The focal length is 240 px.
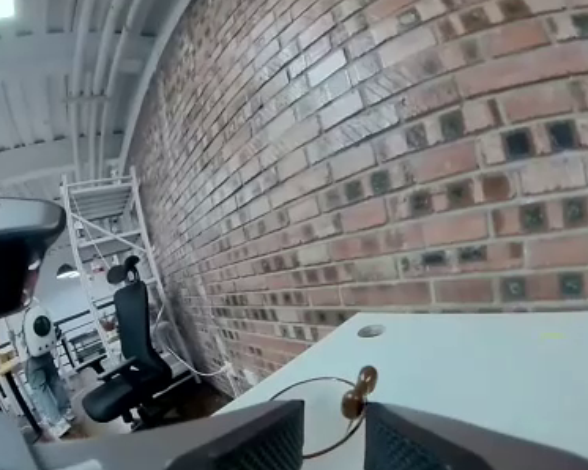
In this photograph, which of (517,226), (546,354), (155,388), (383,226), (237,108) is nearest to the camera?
(546,354)

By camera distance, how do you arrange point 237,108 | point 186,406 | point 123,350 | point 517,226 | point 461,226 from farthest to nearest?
point 186,406 > point 123,350 > point 237,108 > point 461,226 > point 517,226

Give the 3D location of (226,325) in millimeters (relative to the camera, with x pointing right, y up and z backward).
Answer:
(-356, -444, -1146)

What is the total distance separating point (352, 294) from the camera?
0.560m

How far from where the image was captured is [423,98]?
384mm

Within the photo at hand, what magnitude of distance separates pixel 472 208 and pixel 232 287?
3.012 ft

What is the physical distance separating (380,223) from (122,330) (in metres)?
1.745

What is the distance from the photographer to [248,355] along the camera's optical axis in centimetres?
104.8

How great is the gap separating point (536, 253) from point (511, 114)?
0.761 feet

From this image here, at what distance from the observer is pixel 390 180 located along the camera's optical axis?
0.454 m

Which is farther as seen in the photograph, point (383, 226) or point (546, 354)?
point (383, 226)

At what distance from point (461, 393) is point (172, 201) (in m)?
1.544

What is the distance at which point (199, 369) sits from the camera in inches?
72.09

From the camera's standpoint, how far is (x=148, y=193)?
179.0 cm

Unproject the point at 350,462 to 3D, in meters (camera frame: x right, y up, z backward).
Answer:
(0.044, -0.207, -0.151)

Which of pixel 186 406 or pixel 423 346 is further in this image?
pixel 186 406

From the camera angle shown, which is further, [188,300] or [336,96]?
[188,300]

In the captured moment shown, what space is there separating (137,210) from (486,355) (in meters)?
2.364

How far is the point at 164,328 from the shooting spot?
2076mm

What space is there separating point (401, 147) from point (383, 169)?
0.055m

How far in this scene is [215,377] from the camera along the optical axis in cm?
155.8

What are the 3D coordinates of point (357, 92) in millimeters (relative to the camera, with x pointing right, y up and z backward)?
(122, 310, -480)

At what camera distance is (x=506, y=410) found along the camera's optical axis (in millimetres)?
135
